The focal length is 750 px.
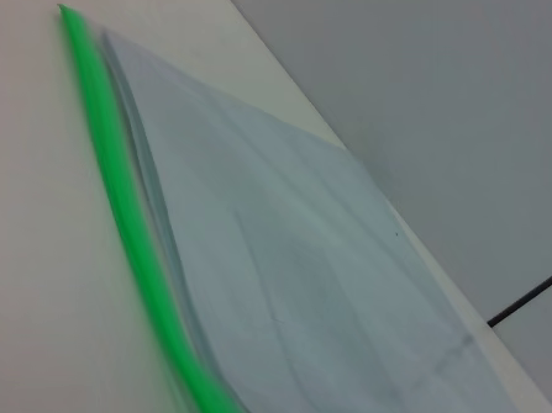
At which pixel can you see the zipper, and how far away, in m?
(147, 259), 0.264 m

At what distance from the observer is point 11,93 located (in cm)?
27.9

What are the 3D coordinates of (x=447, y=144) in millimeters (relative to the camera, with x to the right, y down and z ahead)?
(111, -40, 491)

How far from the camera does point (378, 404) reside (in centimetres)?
31.1

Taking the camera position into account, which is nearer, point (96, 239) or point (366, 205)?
point (96, 239)

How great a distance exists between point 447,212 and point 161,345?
296mm

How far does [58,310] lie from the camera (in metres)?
0.222

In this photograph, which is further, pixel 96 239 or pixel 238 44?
pixel 238 44

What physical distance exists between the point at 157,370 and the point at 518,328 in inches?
12.05

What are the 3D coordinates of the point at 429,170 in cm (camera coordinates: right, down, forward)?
(10.1, -2.4, 49.9)

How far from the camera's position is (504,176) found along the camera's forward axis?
0.473 metres

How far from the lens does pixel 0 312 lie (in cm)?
20.6

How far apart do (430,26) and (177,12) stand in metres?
0.163

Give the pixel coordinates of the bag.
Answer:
(343,296)

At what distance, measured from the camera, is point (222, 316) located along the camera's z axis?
0.274 metres

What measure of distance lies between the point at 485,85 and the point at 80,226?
1.007ft

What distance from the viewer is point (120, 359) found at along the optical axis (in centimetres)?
22.5

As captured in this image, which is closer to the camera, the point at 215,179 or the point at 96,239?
the point at 96,239

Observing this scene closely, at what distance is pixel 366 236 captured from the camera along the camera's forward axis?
1.407ft
